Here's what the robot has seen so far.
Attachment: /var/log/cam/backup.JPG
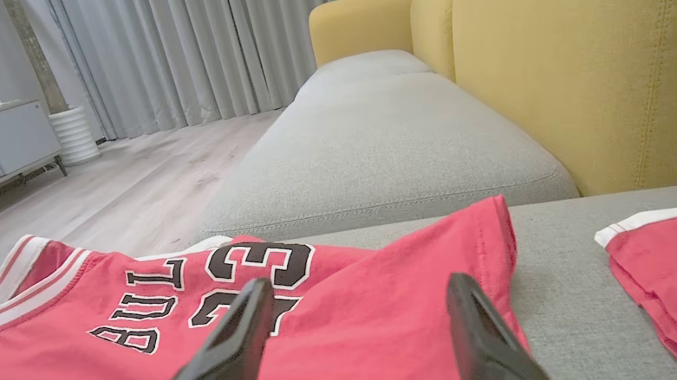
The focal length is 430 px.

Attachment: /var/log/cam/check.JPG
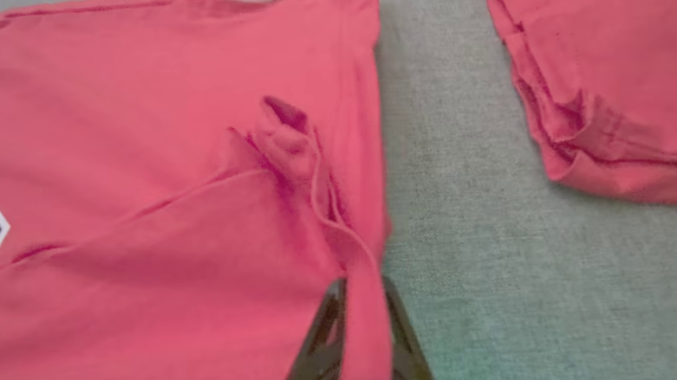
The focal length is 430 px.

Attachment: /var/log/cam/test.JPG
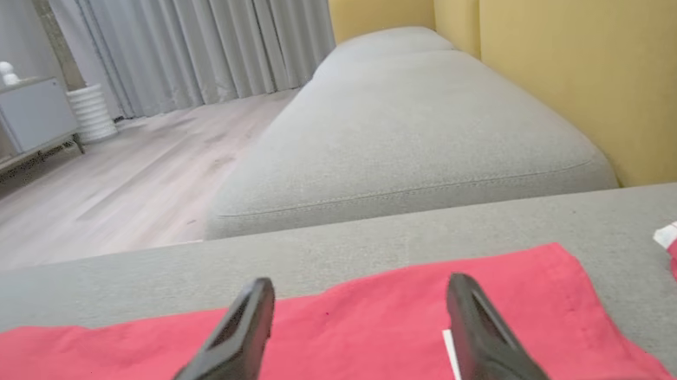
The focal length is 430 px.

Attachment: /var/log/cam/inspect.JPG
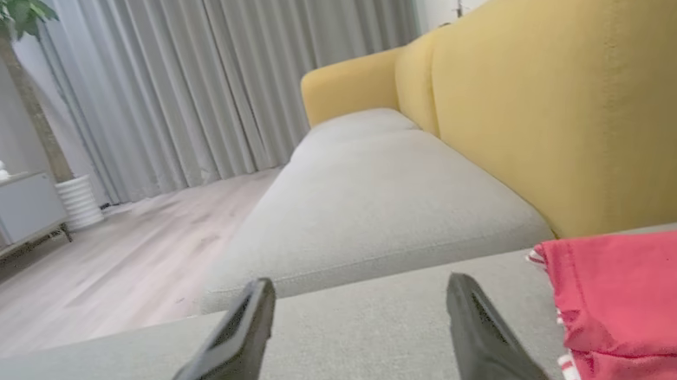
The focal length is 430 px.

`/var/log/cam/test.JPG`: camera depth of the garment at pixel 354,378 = 0.18 metres.
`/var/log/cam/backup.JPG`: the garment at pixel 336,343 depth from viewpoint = 0.23 metres.
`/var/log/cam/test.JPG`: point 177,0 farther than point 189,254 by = 3.21 metres.
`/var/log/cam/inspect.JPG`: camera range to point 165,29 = 3.69 metres.
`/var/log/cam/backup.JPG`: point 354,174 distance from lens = 0.63 metres.
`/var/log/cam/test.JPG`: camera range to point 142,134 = 3.17 metres.
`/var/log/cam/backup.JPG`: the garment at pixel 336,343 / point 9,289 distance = 0.31 metres.
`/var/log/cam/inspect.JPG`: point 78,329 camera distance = 1.47 metres.
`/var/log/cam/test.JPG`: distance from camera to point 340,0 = 2.71 metres.
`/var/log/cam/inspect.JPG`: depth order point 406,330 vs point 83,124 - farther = Point 83,124.
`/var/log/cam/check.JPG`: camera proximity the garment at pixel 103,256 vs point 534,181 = The garment at pixel 103,256.
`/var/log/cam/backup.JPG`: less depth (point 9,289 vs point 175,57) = Point 9,289.
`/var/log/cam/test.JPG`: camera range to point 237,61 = 3.73 metres.
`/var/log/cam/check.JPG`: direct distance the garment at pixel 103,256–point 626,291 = 0.17 metres.
